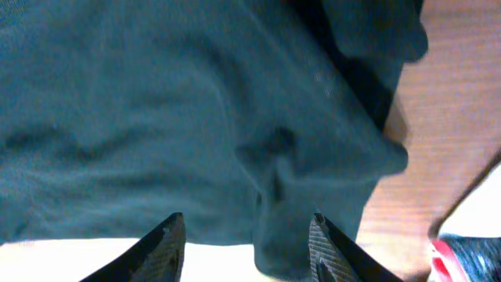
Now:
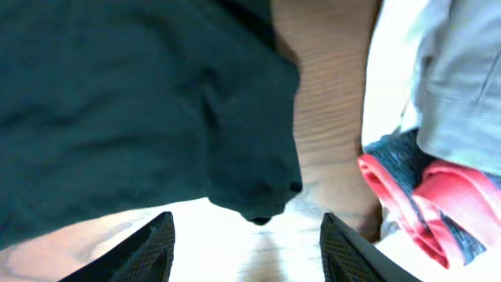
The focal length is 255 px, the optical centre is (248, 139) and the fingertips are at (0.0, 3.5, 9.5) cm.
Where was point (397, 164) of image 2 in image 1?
[481, 270]
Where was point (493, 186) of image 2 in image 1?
out of view
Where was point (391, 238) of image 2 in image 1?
out of view
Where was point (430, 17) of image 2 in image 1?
out of view
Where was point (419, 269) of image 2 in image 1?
out of view
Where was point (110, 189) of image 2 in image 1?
[142, 219]
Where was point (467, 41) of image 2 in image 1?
out of view
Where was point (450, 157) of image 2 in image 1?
out of view
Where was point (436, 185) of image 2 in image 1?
out of view
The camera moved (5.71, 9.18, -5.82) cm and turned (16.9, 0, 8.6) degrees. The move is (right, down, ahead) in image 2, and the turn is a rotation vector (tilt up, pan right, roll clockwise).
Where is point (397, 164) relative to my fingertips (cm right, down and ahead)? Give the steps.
In image 1: (481, 270)
Lens distortion: small
Corrected for the turn = (481, 270) rotated by (-16.9, 0, -8.6) degrees = (556, 336)
Shift in y = 336 - 164 = 172 px
Pixels from centre = 336 - 139 = 197 px
Depth = (focal length * move down - pixels from centre * move ahead) / shift = (255 * 9.18 - 197 * (-5.82)) / 172 = (2340.9 - (-1146.54)) / 172 = 3487.44 / 172 = 20.3 cm
Right of the camera ~ 12.0 cm
Down from the camera ~ 1.9 cm
From the fingertips = (right, down, depth) - fingertips = (12.0, 1.9, 20.3) - (0.0, 3.5, 9.5) = (12.0, -1.6, 10.8) cm
If I closed now, would that point be between the fingertips? no
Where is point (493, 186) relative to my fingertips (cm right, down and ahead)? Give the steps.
In image 1: out of view, so can't triangulate
Depth by eye ~ 15.3 cm
Right of the camera ~ 14.9 cm
Down from the camera ~ 2.8 cm
From the fingertips = (right, down, depth) - fingertips = (14.9, 2.8, 15.3) - (0.0, 3.5, 9.5) = (14.9, -0.7, 5.8) cm
If I closed now, would that point be between the fingertips? no
